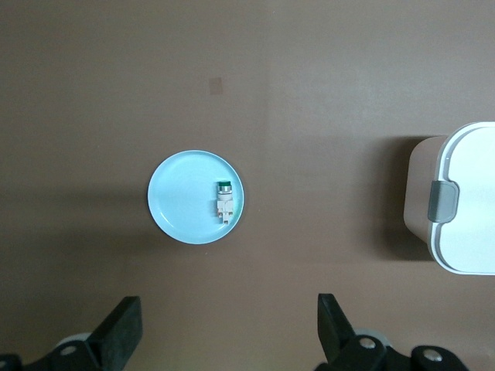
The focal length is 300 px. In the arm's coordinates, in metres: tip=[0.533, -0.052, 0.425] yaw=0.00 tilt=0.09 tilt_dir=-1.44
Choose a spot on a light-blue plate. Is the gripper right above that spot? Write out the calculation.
Light-blue plate: pixel (184, 181)
Going straight down, the gripper lands at: (242, 181)
Offset right in the image ≈ -0.113 m
Offset up in the image ≈ 0.005 m
Image right, in the arm's axes = (cos(yaw), sin(yaw)) = (cos(0.00), sin(0.00)) = (1.000, 0.000)
Image up, in the arm's axes = (-sin(yaw), cos(yaw)) = (0.000, 1.000)
Move = offset right * image right + offset up * image up = -0.113 * (1.000, 0.000) + 0.005 * (0.000, 1.000) = (-0.113, 0.005) m
New position = tip + move = (0.533, -0.052) + (-0.113, 0.005) = (0.420, -0.047) m
Length of the move = sqrt((-0.113)^2 + 0.005^2) = 0.113 m
Lined up (within 0.02 m)? 0.113 >= 0.02, so no
